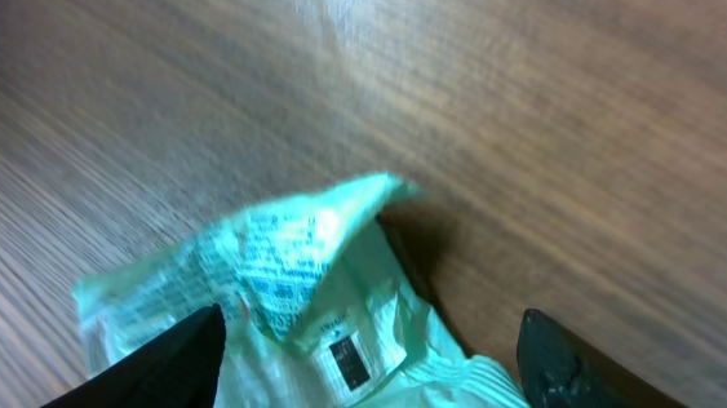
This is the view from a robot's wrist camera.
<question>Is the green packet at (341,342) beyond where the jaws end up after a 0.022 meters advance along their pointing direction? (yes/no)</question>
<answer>No.</answer>
